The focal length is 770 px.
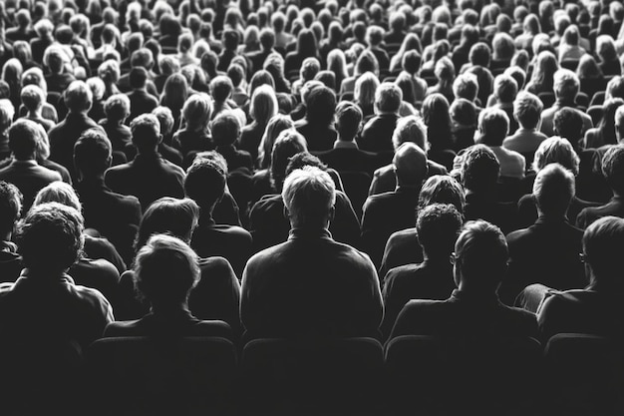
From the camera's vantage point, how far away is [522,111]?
6977mm

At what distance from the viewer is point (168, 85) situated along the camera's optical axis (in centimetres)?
856

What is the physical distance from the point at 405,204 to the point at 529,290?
4.19 ft

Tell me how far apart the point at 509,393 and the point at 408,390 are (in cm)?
40

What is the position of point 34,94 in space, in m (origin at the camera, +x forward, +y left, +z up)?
(7.75, 2.80, 1.14)

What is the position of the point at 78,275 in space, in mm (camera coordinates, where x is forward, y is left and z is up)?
(4031, 1224, -355)

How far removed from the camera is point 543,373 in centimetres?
305

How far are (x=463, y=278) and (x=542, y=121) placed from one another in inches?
215

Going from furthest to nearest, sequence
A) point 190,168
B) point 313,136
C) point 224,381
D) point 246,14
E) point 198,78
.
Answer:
point 246,14 → point 198,78 → point 313,136 → point 190,168 → point 224,381

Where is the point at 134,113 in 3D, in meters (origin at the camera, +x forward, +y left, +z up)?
(9.02, 2.08, 1.11)

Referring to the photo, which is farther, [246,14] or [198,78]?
[246,14]

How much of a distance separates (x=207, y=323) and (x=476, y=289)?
1.17 metres

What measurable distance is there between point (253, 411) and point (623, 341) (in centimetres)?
148

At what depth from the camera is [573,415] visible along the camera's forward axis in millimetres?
3051

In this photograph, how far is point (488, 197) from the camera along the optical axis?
16.4 ft

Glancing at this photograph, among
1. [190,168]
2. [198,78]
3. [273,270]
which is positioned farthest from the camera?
[198,78]

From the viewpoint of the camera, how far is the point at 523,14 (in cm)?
1467

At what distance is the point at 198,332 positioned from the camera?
3.20 meters

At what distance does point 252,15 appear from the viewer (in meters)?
14.4

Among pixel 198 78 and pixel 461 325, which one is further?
pixel 198 78

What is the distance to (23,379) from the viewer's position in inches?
117

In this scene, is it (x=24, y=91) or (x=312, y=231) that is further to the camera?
(x=24, y=91)

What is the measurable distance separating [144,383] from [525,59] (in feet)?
28.2
